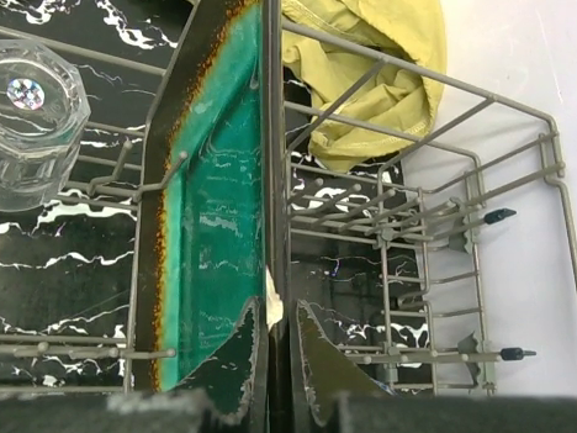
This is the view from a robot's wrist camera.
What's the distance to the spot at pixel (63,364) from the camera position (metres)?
0.305 metres

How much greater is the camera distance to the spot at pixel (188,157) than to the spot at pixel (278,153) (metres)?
0.137 metres

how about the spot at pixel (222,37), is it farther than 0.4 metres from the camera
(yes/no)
no

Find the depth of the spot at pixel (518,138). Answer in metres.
0.370 metres

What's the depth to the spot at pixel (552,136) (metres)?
0.342 metres

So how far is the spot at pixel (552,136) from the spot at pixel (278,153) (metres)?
0.290 metres

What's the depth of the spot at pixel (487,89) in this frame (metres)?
0.402 metres

